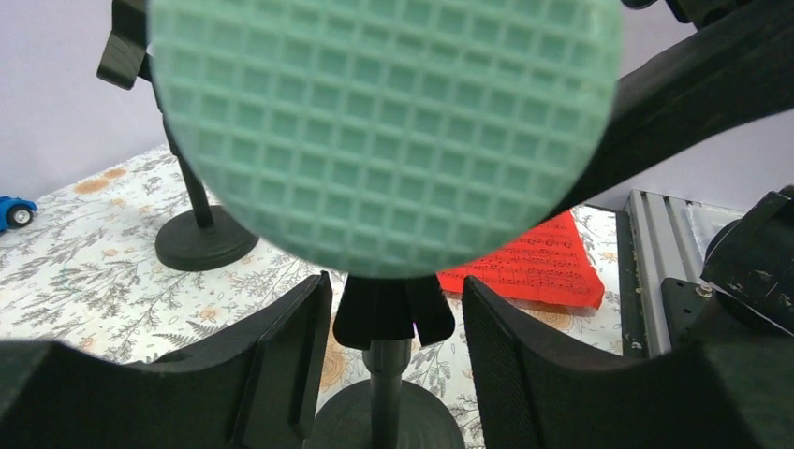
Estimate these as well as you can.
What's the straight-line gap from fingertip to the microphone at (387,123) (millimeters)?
Approximately 106 millimeters.

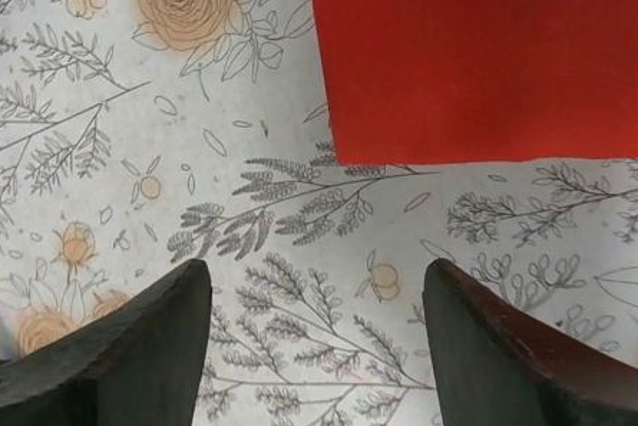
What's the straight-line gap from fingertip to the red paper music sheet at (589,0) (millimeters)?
Approximately 114 millimeters.

